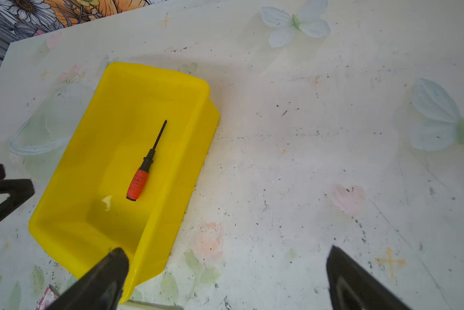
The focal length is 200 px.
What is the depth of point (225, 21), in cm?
35.6
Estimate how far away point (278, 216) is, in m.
0.244
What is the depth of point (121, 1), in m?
0.461
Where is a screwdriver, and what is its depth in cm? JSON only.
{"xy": [144, 170], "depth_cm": 30.5}
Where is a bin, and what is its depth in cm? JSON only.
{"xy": [82, 202], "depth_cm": 31.1}
